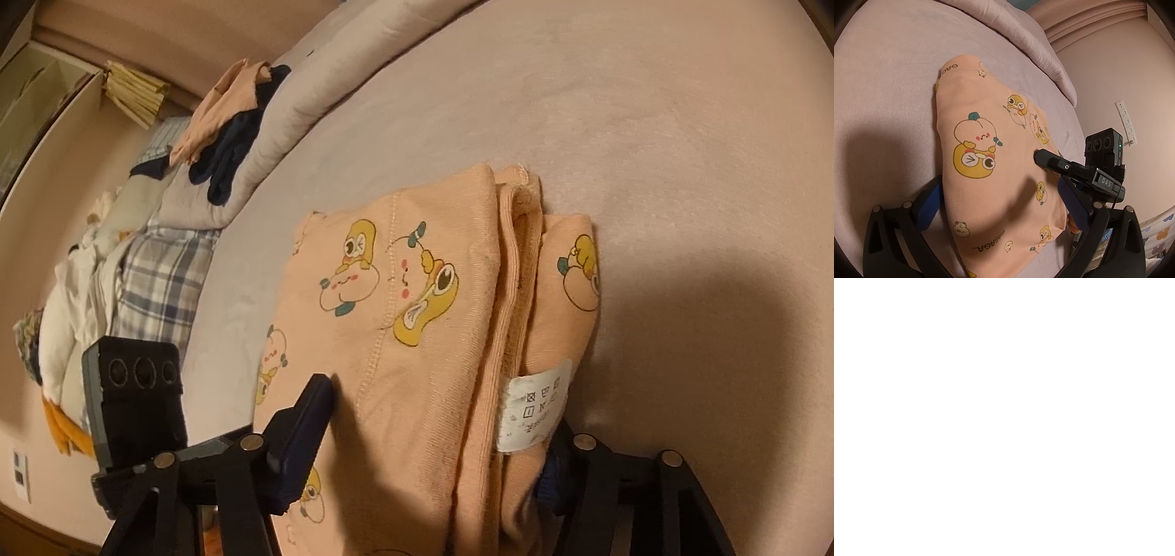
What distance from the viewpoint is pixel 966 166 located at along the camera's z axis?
8.7cm

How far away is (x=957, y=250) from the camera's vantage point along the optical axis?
2.99 inches

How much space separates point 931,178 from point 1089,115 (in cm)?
125.9

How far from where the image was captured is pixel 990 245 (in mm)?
78

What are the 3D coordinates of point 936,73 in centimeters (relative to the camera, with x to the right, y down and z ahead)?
(-7.0, -7.1, 11.2)

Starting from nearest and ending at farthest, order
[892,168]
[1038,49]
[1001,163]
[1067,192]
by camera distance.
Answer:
[892,168] → [1067,192] → [1001,163] → [1038,49]

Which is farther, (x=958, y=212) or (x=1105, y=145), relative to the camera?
(x=1105, y=145)

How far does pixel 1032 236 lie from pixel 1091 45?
154.3 cm

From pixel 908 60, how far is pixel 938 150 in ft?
0.318

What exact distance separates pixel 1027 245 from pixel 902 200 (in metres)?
0.130

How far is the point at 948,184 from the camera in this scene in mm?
83

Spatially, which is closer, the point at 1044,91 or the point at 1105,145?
the point at 1105,145

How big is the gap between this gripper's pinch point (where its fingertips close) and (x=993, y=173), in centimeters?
3.5

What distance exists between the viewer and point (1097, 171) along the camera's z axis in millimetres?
112

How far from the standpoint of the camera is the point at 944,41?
12.9 centimetres

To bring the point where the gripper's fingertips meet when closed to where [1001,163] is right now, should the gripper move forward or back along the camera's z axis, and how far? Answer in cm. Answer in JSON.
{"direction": "back", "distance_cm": 2.3}

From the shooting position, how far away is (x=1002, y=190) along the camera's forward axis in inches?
3.96

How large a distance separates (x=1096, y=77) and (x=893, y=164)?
139.4 cm

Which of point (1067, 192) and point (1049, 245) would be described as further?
point (1049, 245)

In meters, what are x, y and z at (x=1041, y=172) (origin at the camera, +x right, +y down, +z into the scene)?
(0.045, 0.036, 0.150)

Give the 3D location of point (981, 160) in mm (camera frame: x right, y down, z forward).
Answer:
(-16, 14, 95)

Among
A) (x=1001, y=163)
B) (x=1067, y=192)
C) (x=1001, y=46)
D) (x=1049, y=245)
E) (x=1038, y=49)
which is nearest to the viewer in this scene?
(x=1067, y=192)

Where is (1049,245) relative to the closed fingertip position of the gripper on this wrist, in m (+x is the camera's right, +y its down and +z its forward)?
(0.080, 0.145, 0.039)

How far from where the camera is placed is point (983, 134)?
103 millimetres

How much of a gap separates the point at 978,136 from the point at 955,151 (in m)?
0.022

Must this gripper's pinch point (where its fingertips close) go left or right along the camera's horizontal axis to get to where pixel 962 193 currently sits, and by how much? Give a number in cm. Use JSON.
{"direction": "left", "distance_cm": 2.7}

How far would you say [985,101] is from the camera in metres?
0.116
